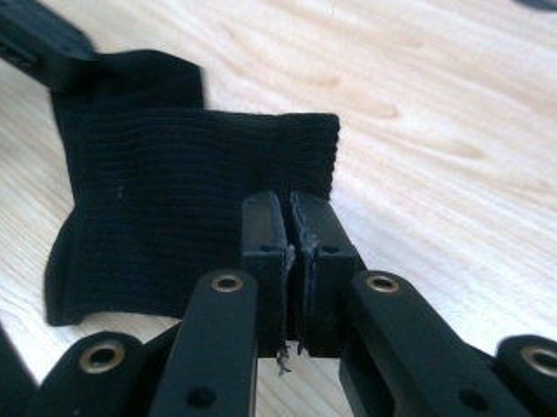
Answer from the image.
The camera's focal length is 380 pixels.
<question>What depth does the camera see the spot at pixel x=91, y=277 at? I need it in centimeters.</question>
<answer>12.7 centimeters</answer>
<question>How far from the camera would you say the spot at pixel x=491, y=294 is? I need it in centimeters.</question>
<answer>17.6 centimeters</answer>
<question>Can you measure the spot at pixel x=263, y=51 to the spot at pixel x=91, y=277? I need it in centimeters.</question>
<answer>18.9 centimeters</answer>
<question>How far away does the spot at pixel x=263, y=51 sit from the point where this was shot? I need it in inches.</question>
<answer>10.0 inches</answer>
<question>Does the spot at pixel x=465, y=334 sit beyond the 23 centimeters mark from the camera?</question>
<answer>no</answer>
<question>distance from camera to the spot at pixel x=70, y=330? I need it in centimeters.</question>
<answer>16.1 centimeters</answer>
